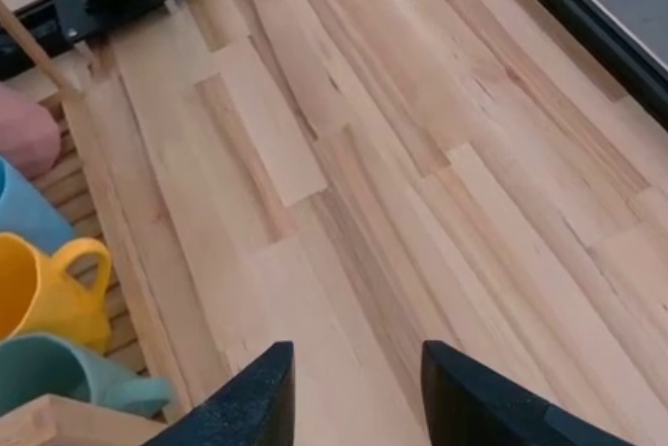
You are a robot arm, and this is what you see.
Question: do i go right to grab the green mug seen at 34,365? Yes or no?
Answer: No.

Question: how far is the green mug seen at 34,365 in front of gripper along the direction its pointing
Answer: I'd say 175 millimetres.

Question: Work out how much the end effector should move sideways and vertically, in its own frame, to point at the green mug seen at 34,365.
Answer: It's 185 millimetres left and 107 millimetres down in the gripper's frame.

